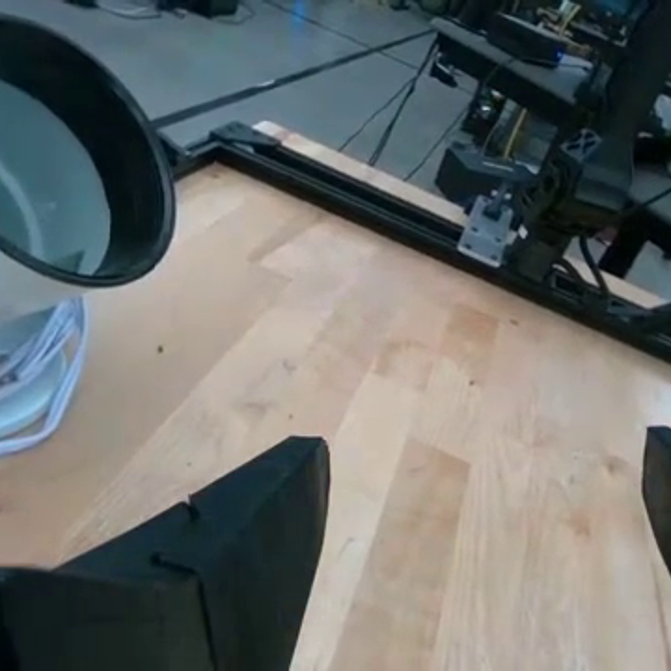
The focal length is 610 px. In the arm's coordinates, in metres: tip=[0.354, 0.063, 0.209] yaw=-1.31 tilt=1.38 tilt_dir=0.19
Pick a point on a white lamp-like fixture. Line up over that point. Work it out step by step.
White lamp-like fixture: pixel (2, 189)
Where the gripper would land: below the image
Error right in the image: about -0.205 m
Error up in the image: about 0.211 m
Image right, in the arm's axes = (cos(yaw), sin(yaw)) = (cos(-1.31), sin(-1.31)) = (0.258, -0.966)
Image up, in the arm's axes = (-sin(yaw), cos(yaw)) = (0.966, 0.258)
Move = error right * image right + error up * image up = -0.205 * (0.258, -0.966) + 0.211 * (0.966, 0.258) = (0.151, 0.252) m
New position = tip + move = (0.354, 0.063) + (0.151, 0.252) = (0.505, 0.315) m
Length of the move = sqrt(0.151^2 + 0.252^2) = 0.294 m
Lined up before the move (within 0.02 m)? 0.294 >= 0.02, so no
